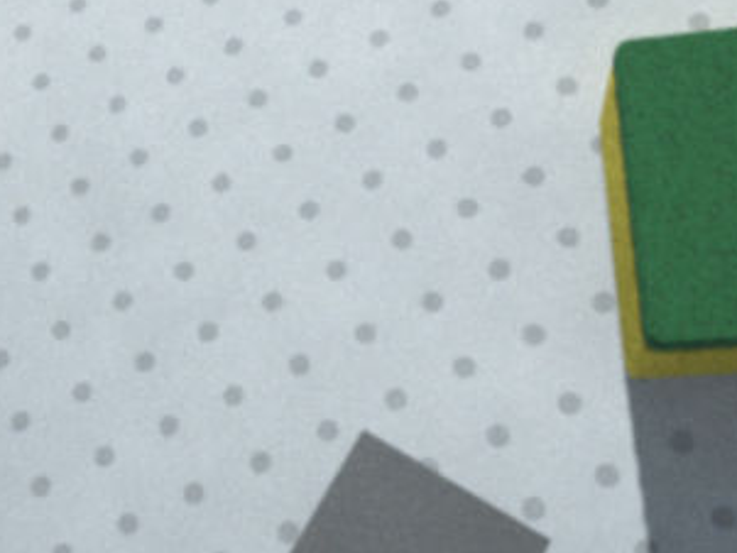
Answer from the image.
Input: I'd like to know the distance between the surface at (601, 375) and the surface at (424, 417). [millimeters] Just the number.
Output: 40
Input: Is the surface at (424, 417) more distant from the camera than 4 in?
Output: Yes
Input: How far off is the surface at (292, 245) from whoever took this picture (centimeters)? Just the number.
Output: 21.7
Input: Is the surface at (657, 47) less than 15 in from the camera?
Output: Yes
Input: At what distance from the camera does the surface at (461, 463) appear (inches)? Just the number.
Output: 7.7
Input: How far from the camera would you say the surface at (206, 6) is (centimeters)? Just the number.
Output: 24.0
